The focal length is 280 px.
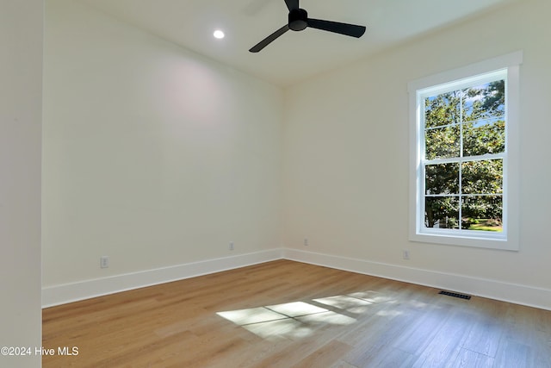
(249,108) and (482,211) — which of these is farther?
(249,108)

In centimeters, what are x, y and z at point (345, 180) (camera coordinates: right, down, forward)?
(105, -5, 421)

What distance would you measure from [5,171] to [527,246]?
395cm

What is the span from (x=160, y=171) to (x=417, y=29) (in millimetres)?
3501

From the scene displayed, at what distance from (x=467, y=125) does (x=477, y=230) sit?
122 cm

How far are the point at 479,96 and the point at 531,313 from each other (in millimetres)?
2264

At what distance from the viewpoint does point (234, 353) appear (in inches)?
72.4

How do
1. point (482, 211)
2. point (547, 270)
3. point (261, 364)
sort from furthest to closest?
point (482, 211), point (547, 270), point (261, 364)

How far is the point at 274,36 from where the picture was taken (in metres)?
2.77

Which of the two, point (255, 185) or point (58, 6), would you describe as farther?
point (255, 185)

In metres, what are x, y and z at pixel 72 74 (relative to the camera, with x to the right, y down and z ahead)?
(-2.04, -1.10, 2.82)

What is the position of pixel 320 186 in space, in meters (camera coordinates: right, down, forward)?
(0.73, 0.04, 4.52)

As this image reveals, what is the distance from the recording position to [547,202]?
2.68m

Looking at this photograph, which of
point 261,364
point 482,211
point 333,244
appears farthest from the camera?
point 333,244

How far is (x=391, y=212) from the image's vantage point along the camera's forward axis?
12.2 feet

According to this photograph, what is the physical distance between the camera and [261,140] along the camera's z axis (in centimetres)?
472

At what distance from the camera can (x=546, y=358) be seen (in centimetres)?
182

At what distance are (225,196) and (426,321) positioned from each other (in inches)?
113

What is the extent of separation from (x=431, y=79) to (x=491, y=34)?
0.67 meters

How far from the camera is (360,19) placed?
3.10 meters

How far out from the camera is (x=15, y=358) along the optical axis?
3.44 ft

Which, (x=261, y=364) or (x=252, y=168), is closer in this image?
(x=261, y=364)

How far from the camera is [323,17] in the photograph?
3.09 meters
